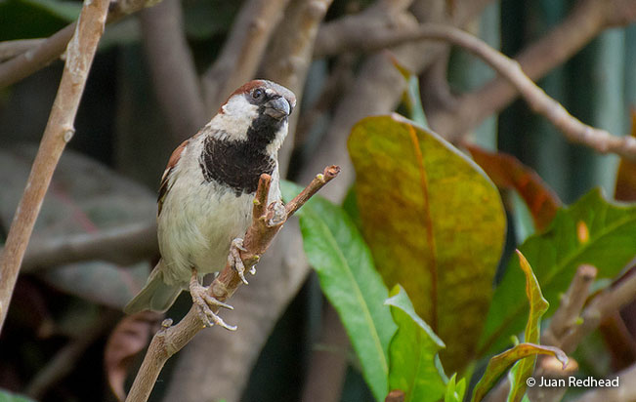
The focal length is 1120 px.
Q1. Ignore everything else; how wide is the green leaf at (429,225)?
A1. Approx. 73 mm.

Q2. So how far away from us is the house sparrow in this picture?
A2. Approx. 522 mm.

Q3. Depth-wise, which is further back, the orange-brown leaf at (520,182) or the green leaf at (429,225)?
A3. The orange-brown leaf.

